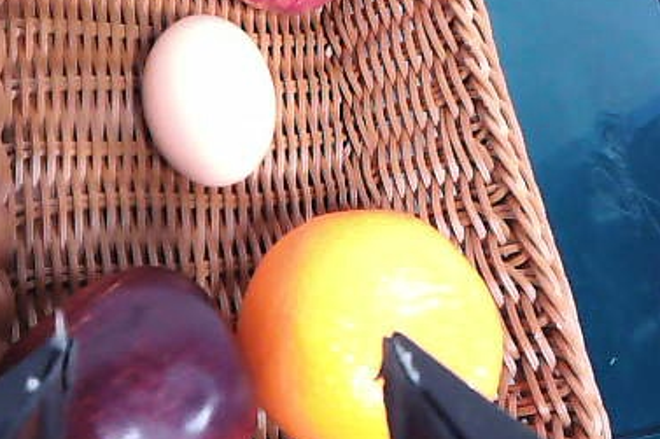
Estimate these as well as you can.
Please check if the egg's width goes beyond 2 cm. Yes.
